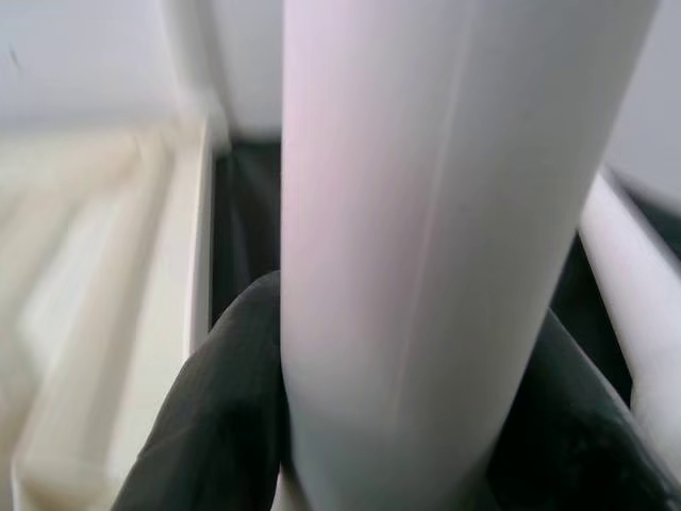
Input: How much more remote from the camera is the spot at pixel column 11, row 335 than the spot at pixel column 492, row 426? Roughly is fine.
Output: 16 cm.
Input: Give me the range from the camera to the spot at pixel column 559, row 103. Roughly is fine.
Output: 5 cm.
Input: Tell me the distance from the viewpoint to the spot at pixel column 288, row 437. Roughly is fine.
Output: 6 cm.
